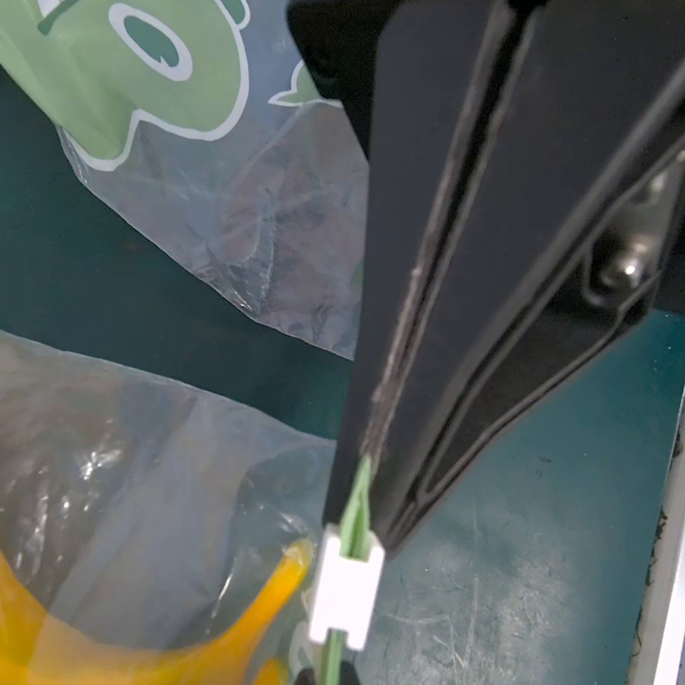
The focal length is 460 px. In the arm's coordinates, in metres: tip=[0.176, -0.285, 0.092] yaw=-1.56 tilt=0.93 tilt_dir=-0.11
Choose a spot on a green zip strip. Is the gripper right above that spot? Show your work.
Green zip strip: pixel (354, 508)
Spot straight below the gripper: (327, 651)
Error right in the image ≈ -0.001 m
Error up in the image ≈ 0.021 m
Image right, in the arm's axes = (cos(yaw), sin(yaw)) = (cos(-1.56), sin(-1.56)) = (0.011, -1.000)
Image up, in the arm's axes = (-sin(yaw), cos(yaw)) = (1.000, 0.011)
Move = error right · image right + error up · image up = -0.001 · (0.011, -1.000) + 0.021 · (1.000, 0.011) = (0.021, 0.001) m
Target = tip + move = (0.176, -0.285) + (0.021, 0.001) = (0.197, -0.284) m
Distance to move = √(0.021² + 0.001²) = 0.021 m
Lined up (within 0.02 m)? 0.021 ≥ 0.02, so no
